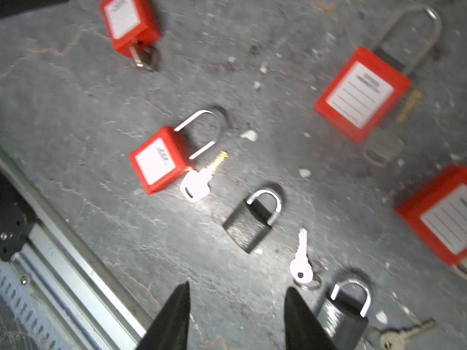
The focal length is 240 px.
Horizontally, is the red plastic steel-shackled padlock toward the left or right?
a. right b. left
a. right
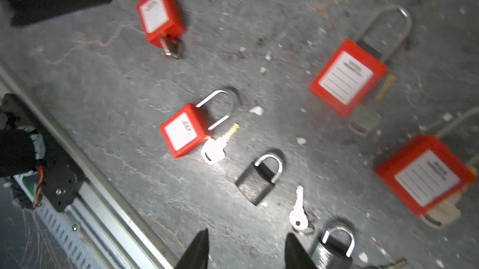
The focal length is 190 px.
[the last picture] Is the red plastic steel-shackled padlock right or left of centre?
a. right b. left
a. right
